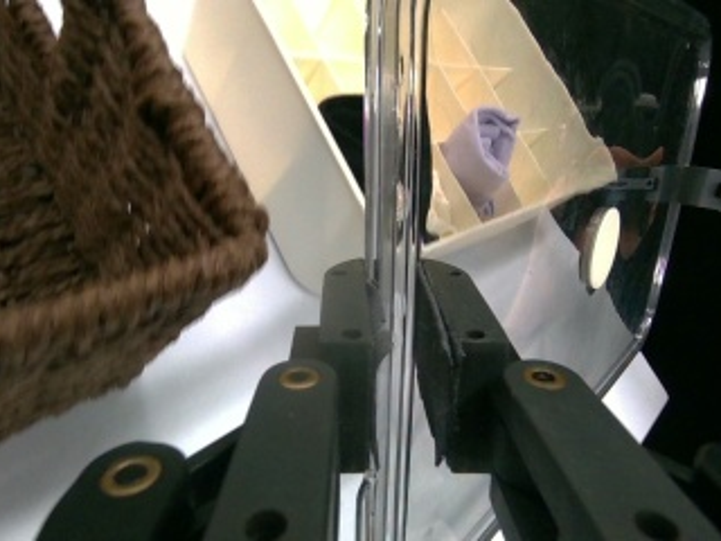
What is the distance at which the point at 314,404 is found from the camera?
0.066 m

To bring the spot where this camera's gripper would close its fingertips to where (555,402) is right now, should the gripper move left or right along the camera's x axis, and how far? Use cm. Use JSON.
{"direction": "right", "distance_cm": 2.0}

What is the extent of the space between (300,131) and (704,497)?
196mm

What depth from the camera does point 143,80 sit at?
0.114m

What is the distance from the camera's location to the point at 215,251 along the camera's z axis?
100 mm

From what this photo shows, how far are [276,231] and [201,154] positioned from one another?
14.5 centimetres

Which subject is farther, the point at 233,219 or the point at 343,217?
the point at 343,217

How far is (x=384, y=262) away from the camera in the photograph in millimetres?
90

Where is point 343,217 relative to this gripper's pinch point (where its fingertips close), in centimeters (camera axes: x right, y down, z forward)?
(-1.4, -3.1, 10.0)

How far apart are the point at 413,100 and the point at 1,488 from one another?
177 mm

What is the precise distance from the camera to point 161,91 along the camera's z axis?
0.111 metres

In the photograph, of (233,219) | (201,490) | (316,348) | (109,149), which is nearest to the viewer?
(201,490)

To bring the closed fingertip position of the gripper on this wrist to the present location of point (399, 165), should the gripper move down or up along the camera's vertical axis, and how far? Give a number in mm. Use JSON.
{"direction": "up", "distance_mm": 25}

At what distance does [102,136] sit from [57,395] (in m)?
0.081

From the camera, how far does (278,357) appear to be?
0.768ft

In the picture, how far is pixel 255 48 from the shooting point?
0.740 ft

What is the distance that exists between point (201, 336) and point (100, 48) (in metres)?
0.126

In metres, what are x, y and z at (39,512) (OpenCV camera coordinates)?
(-0.107, 0.081, 0.159)

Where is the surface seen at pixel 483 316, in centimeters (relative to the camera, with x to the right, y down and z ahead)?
(2.0, 0.8, 8.1)

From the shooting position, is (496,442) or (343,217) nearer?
(496,442)

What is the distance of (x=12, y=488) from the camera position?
15.7cm

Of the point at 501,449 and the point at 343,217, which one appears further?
the point at 343,217

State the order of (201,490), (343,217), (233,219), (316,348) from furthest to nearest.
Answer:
(343,217) > (233,219) > (316,348) > (201,490)

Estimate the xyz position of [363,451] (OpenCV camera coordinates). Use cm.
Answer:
(0.1, 3.2, 8.5)

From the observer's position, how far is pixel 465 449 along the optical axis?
0.258 ft

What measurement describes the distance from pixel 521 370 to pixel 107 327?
0.235 ft

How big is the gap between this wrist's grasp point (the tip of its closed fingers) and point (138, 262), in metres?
0.084
